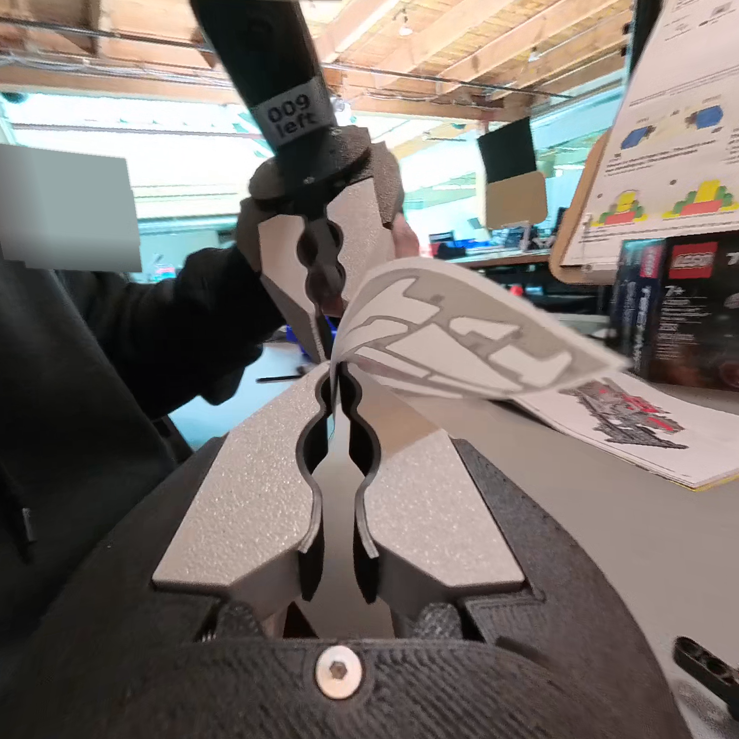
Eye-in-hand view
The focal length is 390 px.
Question: What is the true 3D distance from the surface at (446, 534) to the instruction booklet located at (630, 432)?
A) 32 cm
B) 57 cm
Answer: A

Question: So how far away from us is the instruction booklet located at (630, 432) in this picture?
A) 57 cm
B) 32 cm
Answer: B

Question: What's the camera depth reading for the surface at (462, 32)?
A) 503 cm
B) 774 cm
Answer: A

Question: how far is it the surface at (1, 95) to the surface at (81, 93)
A) 83 cm
B) 39 cm
Answer: A

Question: Check which of the surface at (710, 142) and the surface at (1, 95) is farther from the camera.
A) the surface at (710, 142)
B) the surface at (1, 95)
Answer: B

